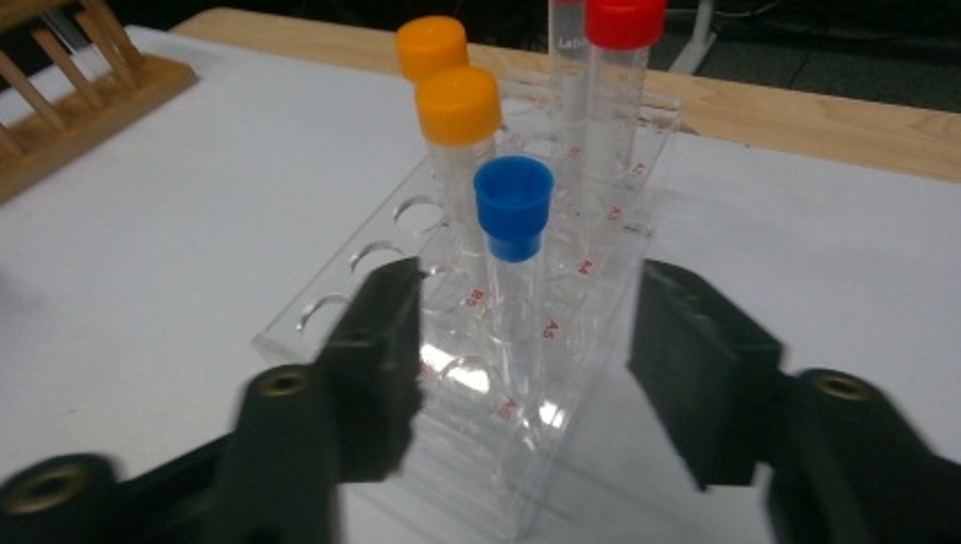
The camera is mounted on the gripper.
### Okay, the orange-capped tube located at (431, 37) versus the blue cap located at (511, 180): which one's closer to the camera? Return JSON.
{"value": "blue cap"}

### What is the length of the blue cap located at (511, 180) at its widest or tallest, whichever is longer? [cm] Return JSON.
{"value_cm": 2.3}

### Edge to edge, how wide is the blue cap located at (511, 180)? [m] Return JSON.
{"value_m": 0.014}

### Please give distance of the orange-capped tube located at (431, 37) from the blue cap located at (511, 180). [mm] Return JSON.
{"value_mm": 63}

